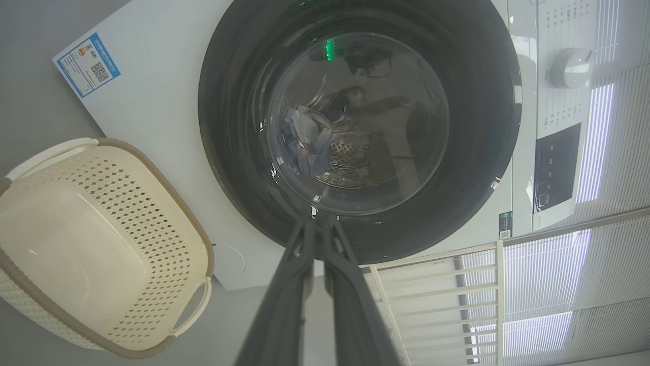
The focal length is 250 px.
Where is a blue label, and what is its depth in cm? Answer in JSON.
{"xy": [89, 64], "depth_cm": 36.8}
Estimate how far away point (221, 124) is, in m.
0.366
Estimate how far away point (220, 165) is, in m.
0.394
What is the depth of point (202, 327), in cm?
52.1
